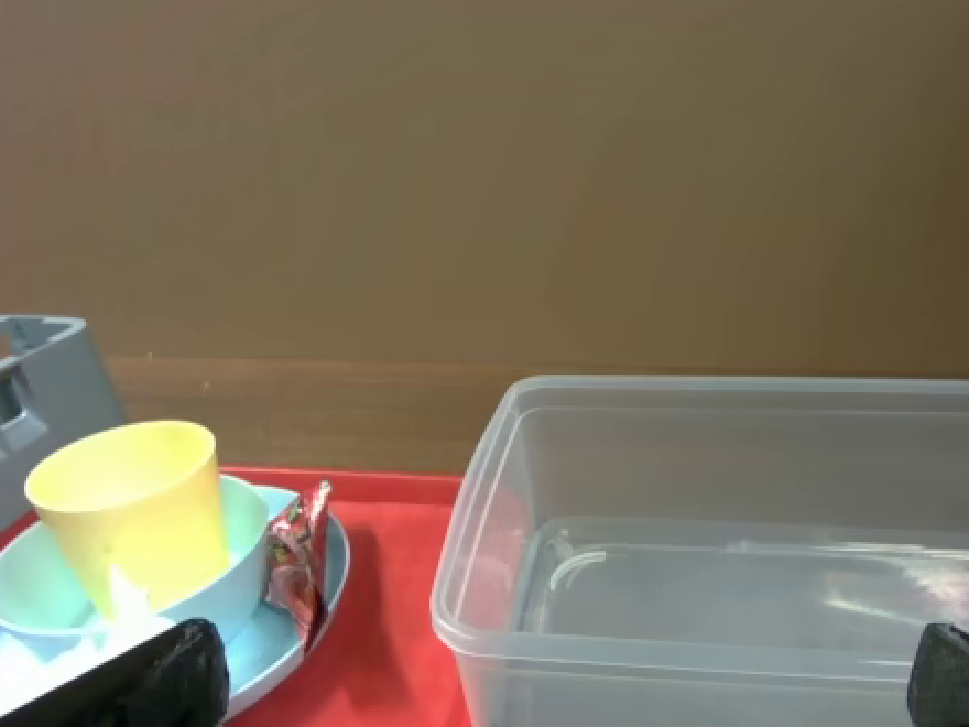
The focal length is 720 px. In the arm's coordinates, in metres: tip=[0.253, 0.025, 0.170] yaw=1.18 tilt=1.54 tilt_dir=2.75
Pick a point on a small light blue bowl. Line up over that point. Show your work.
Small light blue bowl: pixel (34, 593)
Where the gripper would land: below the picture
Offset right in the picture ≈ -0.243 m
Offset up in the picture ≈ 0.175 m
Picture right, in the arm's axes = (cos(yaw), sin(yaw)) = (cos(1.18), sin(1.18)) = (0.381, 0.925)
Picture up, in the arm's axes = (-sin(yaw), cos(yaw)) = (-0.925, 0.381)
Move = offset right * picture right + offset up * picture up = -0.243 * (0.381, 0.925) + 0.175 * (-0.925, 0.381) = (-0.254, -0.158) m
New position = tip + move = (0.253, 0.025) + (-0.254, -0.158) = (-0.001, -0.133) m
Length of the move = sqrt((-0.254)^2 + (-0.158)^2) = 0.299 m
Lined up before moving (within 0.02 m)? 0.299 >= 0.02, so no
